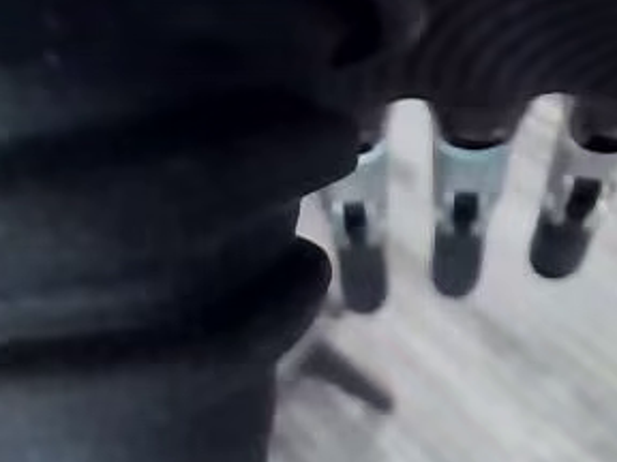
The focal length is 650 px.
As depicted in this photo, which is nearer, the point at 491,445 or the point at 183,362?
the point at 183,362

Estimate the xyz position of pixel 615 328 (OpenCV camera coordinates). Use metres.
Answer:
(0.296, 0.091, 0.591)

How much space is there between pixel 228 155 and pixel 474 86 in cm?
5.0

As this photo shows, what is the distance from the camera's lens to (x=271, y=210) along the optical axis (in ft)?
0.217

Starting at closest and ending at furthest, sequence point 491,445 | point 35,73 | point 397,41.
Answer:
1. point 35,73
2. point 397,41
3. point 491,445

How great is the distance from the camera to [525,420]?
1.947 ft

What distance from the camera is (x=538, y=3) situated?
0.269ft

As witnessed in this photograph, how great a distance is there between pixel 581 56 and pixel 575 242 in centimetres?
8.6

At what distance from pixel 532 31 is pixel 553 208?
0.278ft

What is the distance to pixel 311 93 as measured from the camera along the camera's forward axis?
0.067 metres

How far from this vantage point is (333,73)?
6.9 cm

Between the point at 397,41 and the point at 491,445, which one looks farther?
the point at 491,445

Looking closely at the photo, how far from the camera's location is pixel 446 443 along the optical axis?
2.043 ft

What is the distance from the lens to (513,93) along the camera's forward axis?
9.8 centimetres

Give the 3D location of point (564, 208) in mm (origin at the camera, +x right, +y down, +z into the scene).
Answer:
(63, -6, 158)

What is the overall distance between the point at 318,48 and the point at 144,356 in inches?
1.28

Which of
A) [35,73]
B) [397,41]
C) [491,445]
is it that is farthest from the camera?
[491,445]

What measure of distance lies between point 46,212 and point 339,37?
0.104 ft

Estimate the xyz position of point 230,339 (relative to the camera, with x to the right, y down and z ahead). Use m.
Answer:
(-0.008, 0.011, 0.064)

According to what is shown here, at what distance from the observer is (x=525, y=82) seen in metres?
0.096

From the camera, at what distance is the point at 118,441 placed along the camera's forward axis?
2.40 inches

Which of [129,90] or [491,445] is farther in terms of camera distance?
[491,445]

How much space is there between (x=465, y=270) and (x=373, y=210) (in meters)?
0.042
